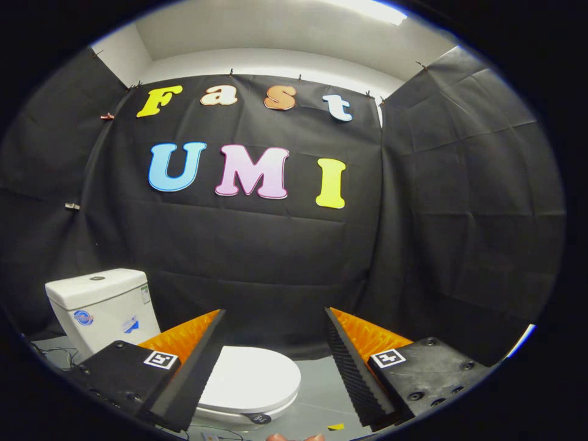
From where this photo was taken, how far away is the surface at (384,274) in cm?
The surface at (384,274) sits about 96.5cm away.
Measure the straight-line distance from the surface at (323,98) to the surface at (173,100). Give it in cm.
Around 103.2cm, point to point.
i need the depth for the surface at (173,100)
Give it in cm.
Around 92.9cm.
